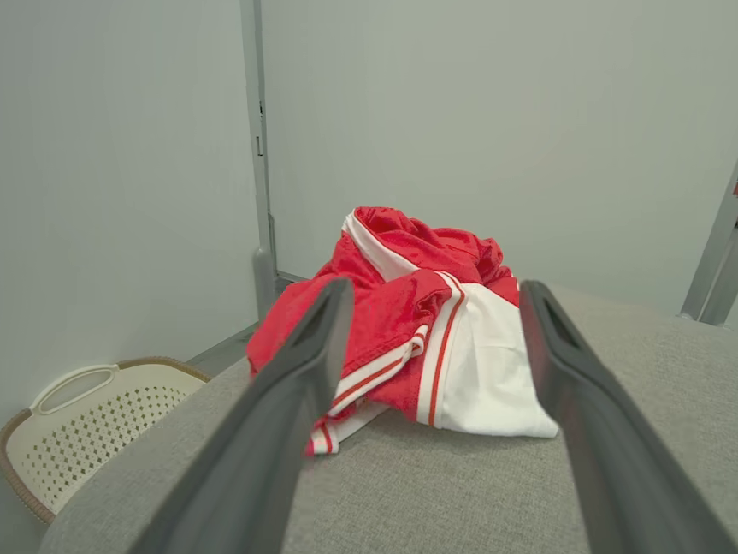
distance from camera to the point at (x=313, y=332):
91 millimetres
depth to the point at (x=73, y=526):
268 millimetres
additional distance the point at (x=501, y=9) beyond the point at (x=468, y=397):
409 millimetres
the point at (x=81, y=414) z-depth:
663 millimetres
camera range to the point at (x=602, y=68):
642 millimetres
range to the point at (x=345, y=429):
300 millimetres
